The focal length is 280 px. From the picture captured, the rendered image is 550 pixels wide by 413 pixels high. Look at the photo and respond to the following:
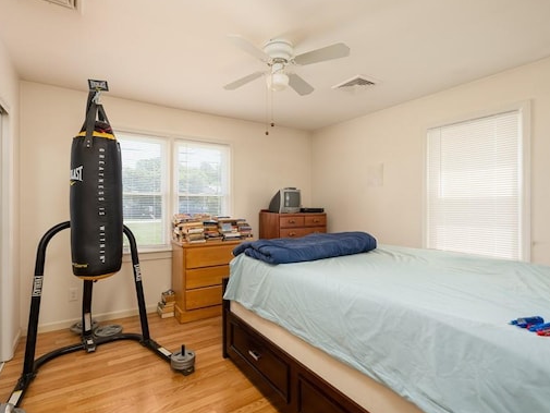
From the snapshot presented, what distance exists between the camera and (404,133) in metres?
3.50

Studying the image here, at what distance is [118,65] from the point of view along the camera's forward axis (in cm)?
237

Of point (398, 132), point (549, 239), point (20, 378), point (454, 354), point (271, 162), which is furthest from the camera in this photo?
point (271, 162)

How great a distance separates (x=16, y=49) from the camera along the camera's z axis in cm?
205

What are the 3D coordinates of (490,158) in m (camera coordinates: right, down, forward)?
(2.03, -0.46, 2.87)

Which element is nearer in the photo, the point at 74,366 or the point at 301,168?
the point at 74,366

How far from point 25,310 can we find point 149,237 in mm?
1338

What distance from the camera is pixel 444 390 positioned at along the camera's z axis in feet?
3.19

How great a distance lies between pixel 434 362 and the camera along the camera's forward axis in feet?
3.35

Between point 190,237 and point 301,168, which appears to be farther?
point 301,168

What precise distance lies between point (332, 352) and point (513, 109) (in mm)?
2743

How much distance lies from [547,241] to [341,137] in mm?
2520

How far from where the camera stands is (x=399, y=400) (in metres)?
1.12

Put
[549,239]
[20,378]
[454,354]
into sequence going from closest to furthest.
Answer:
[454,354] < [20,378] < [549,239]

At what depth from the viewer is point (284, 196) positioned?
3891mm

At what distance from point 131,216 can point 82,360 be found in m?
1.52

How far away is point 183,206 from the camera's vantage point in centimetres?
358

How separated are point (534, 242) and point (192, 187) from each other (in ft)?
11.4

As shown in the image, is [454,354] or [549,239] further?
[549,239]

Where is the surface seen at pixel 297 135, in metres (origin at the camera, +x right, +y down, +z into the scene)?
(0.35, -1.16, 4.65)

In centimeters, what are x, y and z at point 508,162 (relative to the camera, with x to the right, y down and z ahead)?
(210, -40, 276)

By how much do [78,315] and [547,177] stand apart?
4.54m

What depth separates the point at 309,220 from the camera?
13.5 ft
